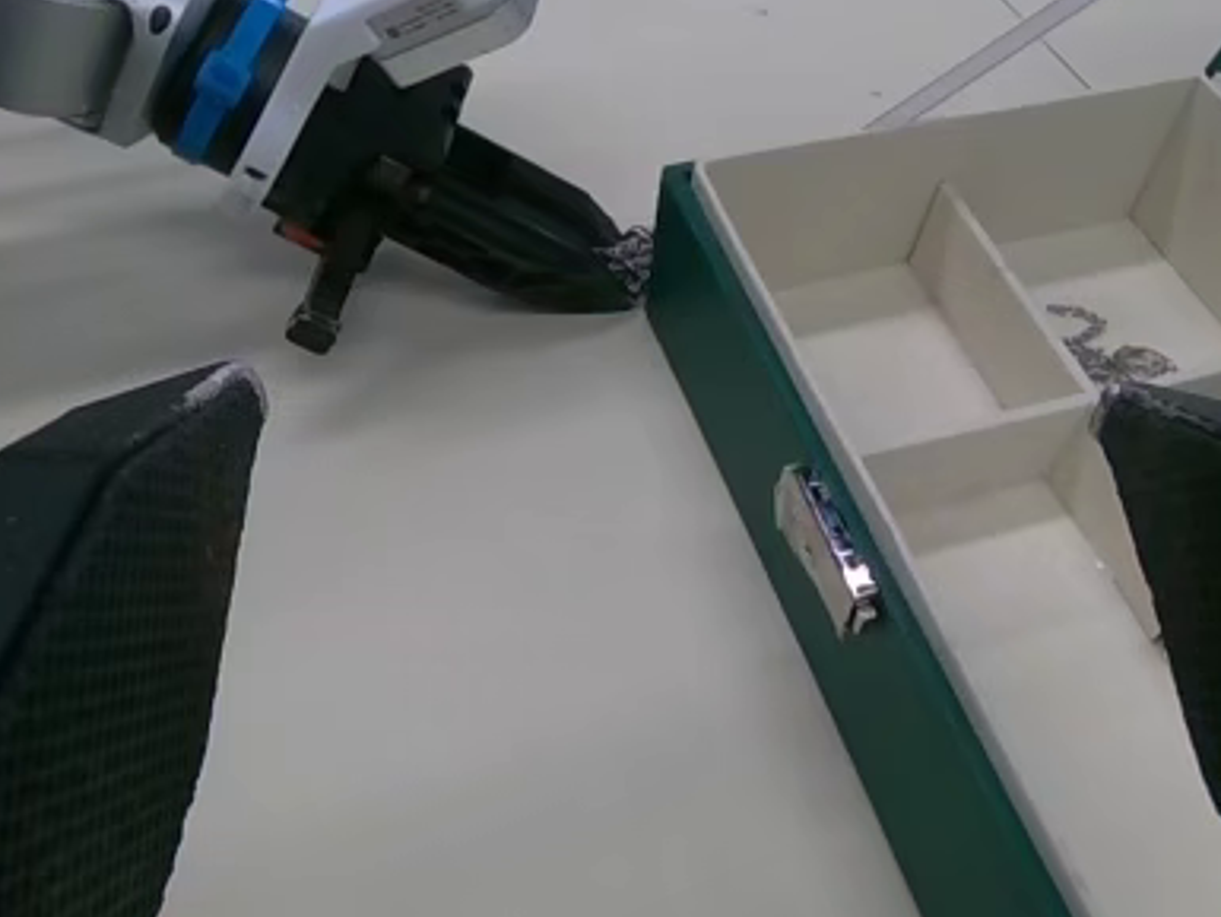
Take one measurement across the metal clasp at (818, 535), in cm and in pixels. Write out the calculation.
Actual span ≈ 3.7 cm
Endpoints: (783, 474), (868, 623)
Apparent span = √((868 − 783)² + (623 − 474)²) = 172 px
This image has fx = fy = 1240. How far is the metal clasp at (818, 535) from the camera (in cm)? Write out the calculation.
Depth = focal length × actual span ÷ apparent span = 1240 × 3.7 ÷ 172 = 26.7 cm
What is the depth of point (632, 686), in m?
0.281
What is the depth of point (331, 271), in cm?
31.4
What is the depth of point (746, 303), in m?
0.290
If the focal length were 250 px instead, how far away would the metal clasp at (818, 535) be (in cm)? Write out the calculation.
Depth = focal length × actual span ÷ apparent span = 250 × 3.7 ÷ 172 = 5.4 cm
